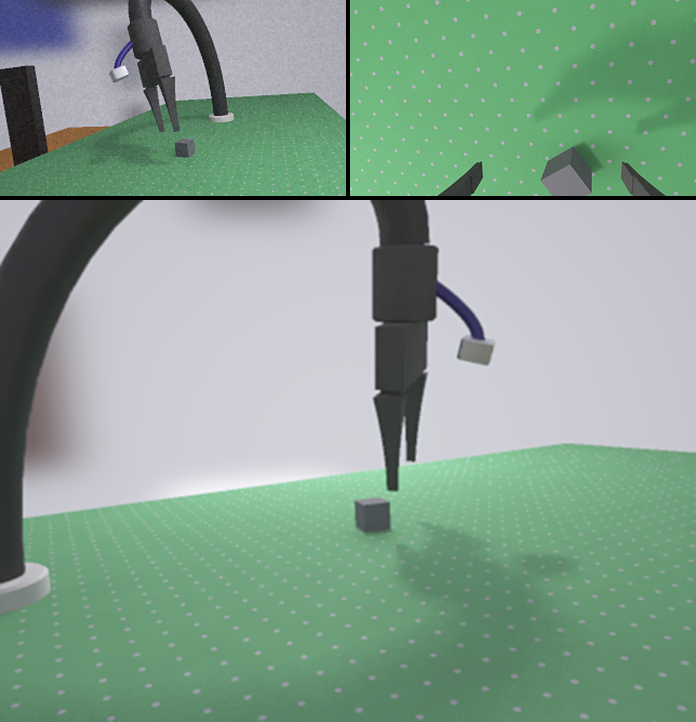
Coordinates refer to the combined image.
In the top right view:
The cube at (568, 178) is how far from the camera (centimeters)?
18
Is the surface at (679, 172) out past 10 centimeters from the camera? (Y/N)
Y
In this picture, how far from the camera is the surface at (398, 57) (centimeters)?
24
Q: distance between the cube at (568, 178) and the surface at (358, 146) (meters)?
0.28
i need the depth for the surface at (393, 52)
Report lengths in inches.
10
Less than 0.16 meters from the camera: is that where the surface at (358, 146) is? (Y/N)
N
